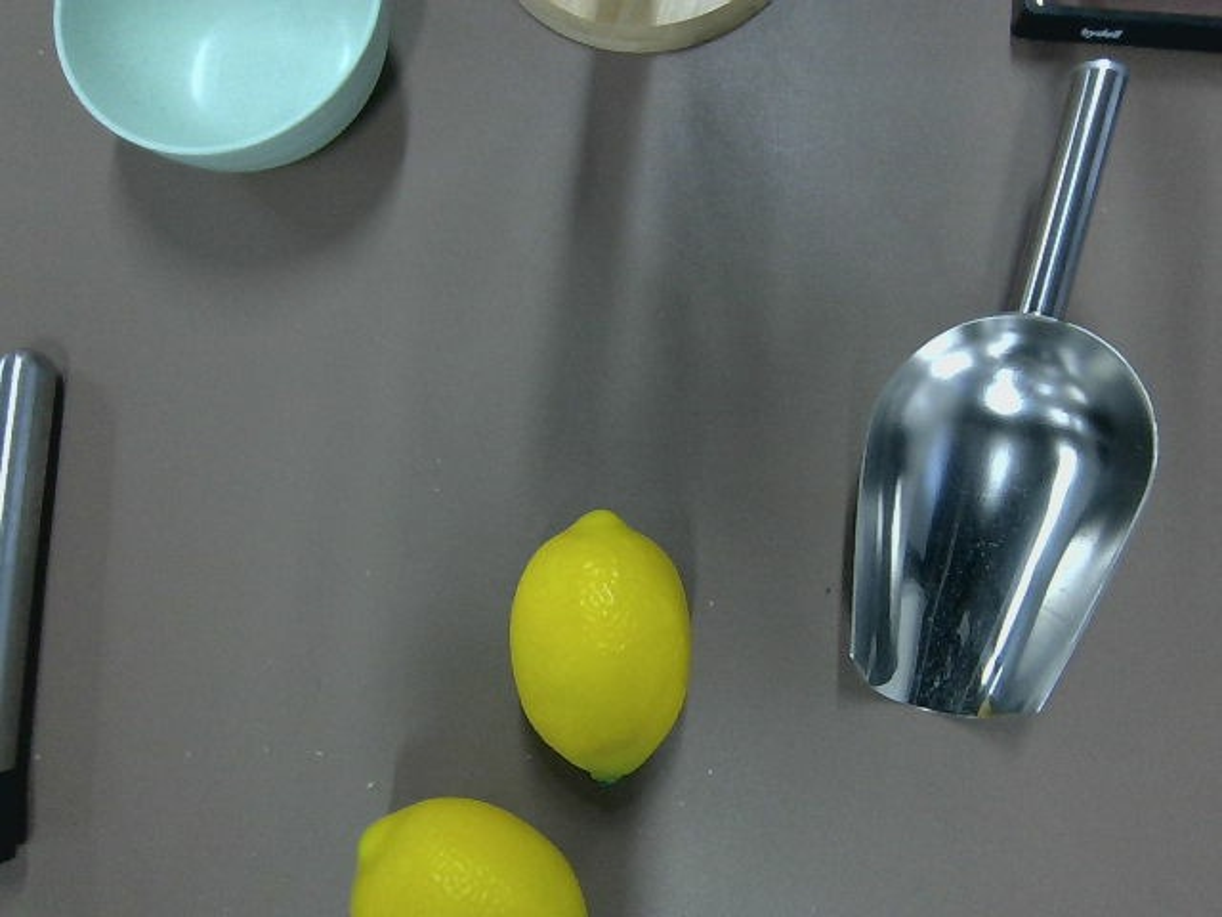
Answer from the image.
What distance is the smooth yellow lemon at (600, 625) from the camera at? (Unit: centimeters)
28.9 cm
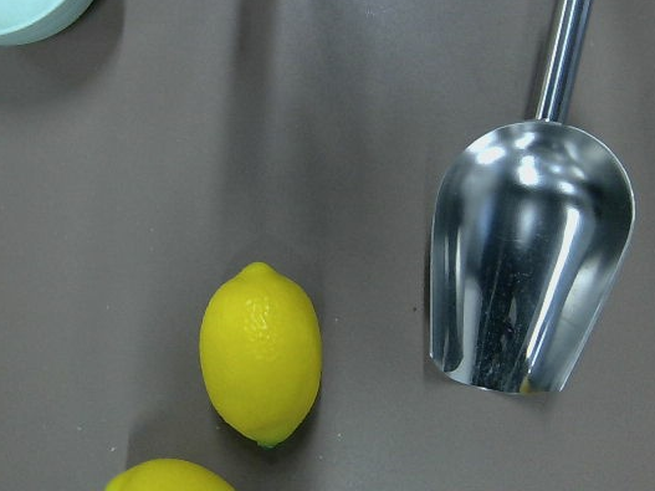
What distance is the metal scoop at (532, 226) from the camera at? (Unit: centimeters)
30.6 cm
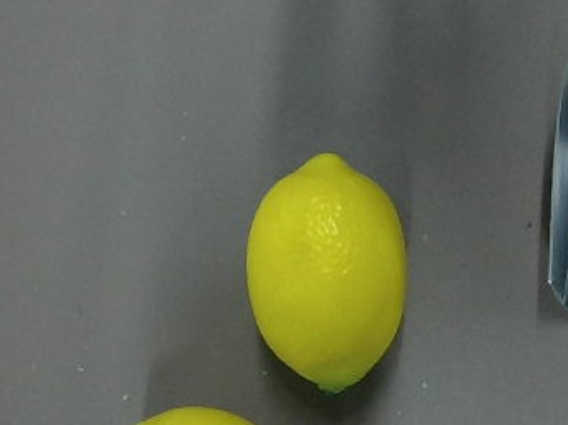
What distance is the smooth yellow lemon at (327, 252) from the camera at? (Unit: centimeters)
28.5 cm
